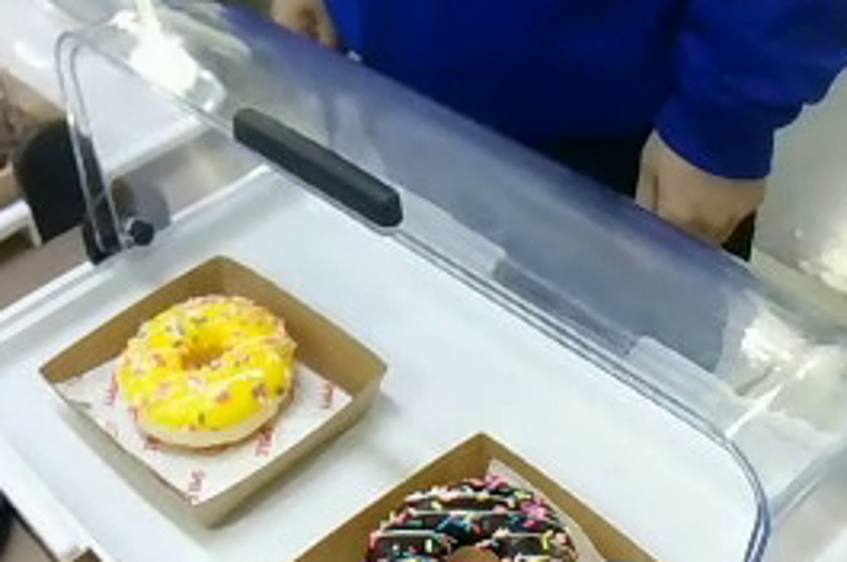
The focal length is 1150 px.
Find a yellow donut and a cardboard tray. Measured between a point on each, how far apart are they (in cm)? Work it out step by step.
Yellow donut: pixel (209, 362), depth ≈ 59.9 cm
Cardboard tray: pixel (330, 346), depth ≈ 60.0 cm
Gap in the image plane ≈ 6.4 cm
Depth gap = 60.0 − 59.9 = 0.1 cm
Total distance = √(gap in the image plane² + depth gap²) = √(6.4² + 0.1²) = 6.4 cm
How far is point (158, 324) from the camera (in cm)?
61.1
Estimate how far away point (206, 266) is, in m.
0.652
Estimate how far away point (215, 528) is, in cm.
55.2
